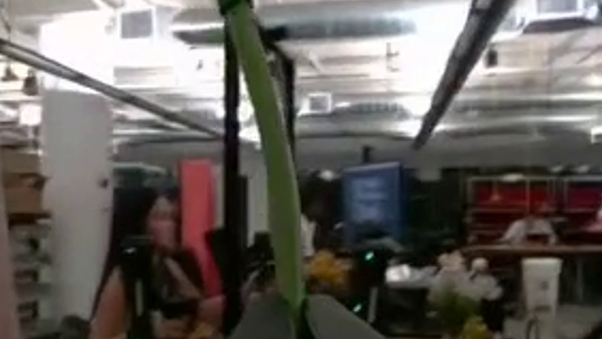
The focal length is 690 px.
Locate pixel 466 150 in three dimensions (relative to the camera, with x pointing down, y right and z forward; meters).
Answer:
(-0.152, 1.349, 6.019)

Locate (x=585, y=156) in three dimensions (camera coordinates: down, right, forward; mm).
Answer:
(-92, 2264, 5928)

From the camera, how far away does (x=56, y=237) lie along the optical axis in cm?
557.9

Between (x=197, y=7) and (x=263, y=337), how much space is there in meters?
5.666

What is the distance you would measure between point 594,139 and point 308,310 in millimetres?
6290

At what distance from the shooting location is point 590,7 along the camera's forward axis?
520.9 cm

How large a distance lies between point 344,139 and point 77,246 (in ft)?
7.854

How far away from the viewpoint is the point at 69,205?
5645 millimetres

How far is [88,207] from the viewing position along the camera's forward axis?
18.650ft

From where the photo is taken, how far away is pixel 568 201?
232.00 inches

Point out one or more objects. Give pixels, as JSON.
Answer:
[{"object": "thin green stem", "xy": [250, 73]}]

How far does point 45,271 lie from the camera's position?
18.138ft

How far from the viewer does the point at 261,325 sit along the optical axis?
0.305ft

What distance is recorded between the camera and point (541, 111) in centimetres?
603.0

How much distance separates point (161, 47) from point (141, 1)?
39.1 centimetres
